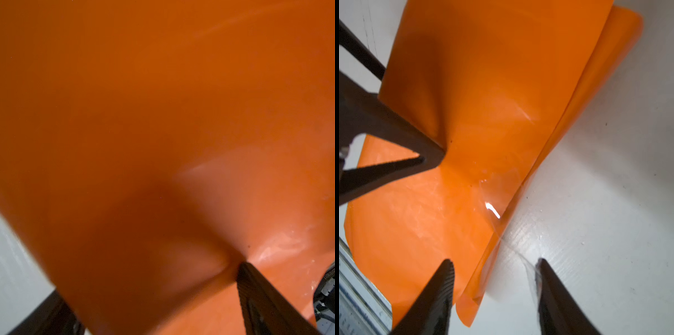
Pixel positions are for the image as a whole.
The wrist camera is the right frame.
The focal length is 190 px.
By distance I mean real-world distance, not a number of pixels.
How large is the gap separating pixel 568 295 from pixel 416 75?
0.145 m

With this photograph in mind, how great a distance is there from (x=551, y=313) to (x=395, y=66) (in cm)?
16.1

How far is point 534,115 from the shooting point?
0.363ft

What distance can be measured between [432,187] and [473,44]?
0.322 feet

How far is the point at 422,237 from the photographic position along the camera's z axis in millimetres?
154

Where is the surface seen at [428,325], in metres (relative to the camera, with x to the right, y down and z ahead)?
(-0.026, 0.050, 0.063)

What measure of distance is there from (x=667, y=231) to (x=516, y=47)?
187mm

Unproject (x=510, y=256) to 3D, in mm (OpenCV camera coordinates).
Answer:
(4, 92, 211)

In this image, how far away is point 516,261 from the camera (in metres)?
0.209

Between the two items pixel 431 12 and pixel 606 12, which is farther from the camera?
pixel 431 12

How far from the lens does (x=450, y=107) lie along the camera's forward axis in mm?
124

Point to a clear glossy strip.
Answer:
(498, 228)

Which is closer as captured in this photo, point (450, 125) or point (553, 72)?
point (553, 72)

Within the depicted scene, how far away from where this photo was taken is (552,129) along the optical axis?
110mm

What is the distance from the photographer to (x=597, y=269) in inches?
7.49

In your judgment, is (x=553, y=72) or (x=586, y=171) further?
(x=586, y=171)

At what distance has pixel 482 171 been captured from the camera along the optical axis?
0.428 feet

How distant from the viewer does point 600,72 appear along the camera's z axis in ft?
0.326
